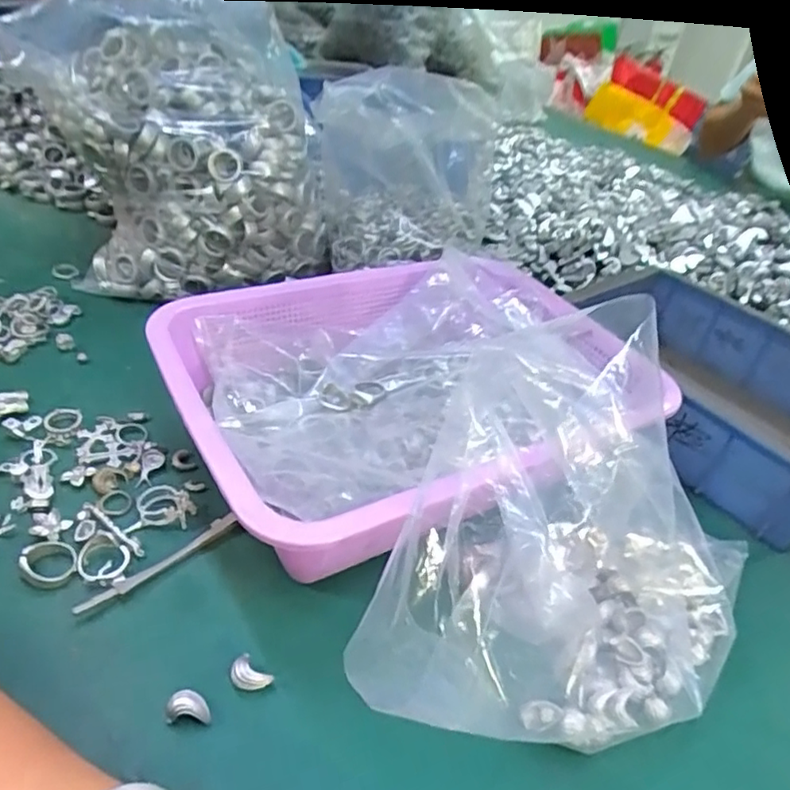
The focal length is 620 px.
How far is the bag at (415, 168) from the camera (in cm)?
55.2
